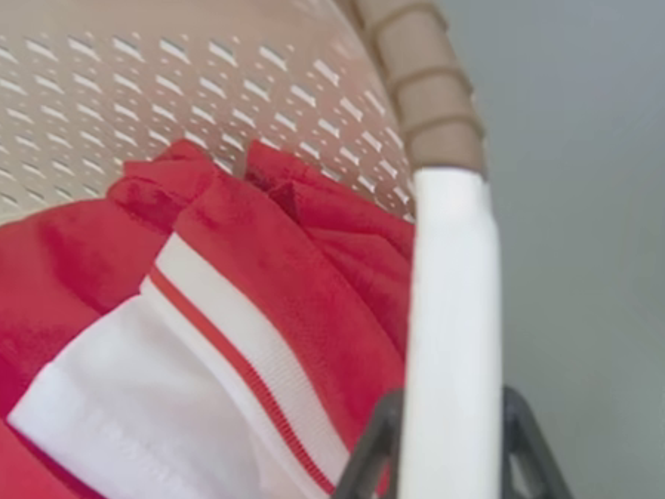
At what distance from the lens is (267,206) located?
7.93 inches

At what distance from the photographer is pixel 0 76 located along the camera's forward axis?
215mm

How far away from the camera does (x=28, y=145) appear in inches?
9.38

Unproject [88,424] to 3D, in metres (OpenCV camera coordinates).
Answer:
(-0.060, 0.044, 0.183)

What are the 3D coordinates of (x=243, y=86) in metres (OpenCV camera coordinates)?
(-0.021, -0.040, 0.193)

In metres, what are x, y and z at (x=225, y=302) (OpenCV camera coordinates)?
(-0.027, 0.014, 0.189)

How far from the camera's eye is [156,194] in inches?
8.63

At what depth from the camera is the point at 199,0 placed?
174mm

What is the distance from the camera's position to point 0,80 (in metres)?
0.22

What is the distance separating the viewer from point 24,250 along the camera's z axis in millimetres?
220

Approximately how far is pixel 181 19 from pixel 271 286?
66mm

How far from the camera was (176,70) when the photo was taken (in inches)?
7.84

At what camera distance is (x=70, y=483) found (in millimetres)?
183
